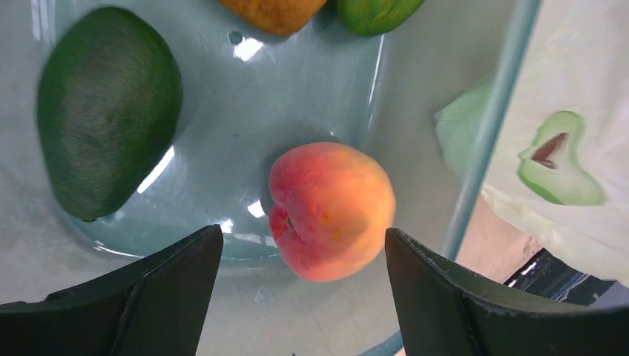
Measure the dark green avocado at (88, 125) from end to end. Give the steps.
True size ≈ 8.0 cm
Opposite edges: (48, 177), (160, 36)
Apparent size = √((160 − 48)² + (177 − 36)²) = 180 px
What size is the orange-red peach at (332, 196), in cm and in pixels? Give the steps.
True size ≈ 7.5 cm
Opposite edges: (332, 142), (332, 280)
Apparent size = 280 − 142 = 138 px
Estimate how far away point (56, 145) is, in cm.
13.1
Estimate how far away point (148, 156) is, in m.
0.149
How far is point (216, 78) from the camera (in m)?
0.189
